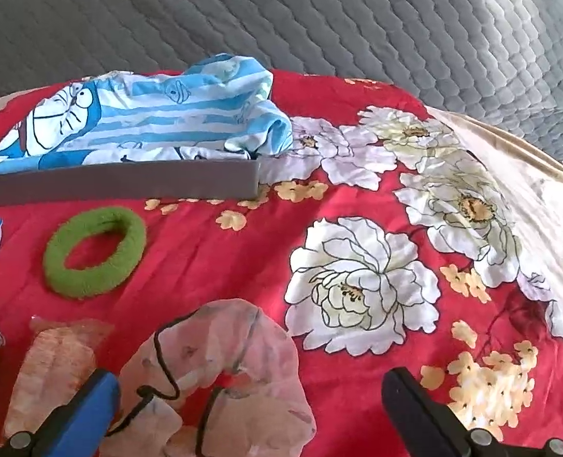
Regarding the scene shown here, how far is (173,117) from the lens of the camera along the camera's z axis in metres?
0.366

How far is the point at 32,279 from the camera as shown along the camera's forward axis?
0.587ft

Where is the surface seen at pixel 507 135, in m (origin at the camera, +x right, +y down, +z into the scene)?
(0.531, -0.241, 0.588)

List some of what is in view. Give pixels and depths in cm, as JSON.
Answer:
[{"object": "sheer pink scrunchie", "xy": [213, 422], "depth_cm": 8.9}]

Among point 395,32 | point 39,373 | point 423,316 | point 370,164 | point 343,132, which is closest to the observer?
point 39,373

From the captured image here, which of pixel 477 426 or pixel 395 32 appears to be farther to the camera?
pixel 395 32

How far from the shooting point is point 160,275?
0.193m

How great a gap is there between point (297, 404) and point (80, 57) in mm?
767

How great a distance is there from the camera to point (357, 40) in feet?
1.877

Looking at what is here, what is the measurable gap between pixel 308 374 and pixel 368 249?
100mm

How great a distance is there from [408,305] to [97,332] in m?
0.184

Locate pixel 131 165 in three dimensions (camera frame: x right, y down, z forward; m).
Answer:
(-0.119, -0.055, 0.234)

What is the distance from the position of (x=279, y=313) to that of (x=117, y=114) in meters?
0.374

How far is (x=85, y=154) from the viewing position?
9.05 inches

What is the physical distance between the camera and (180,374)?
10.1cm

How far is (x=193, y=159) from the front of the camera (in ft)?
0.778

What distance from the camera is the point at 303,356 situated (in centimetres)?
15.8

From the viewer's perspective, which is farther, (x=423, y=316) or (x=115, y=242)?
(x=115, y=242)
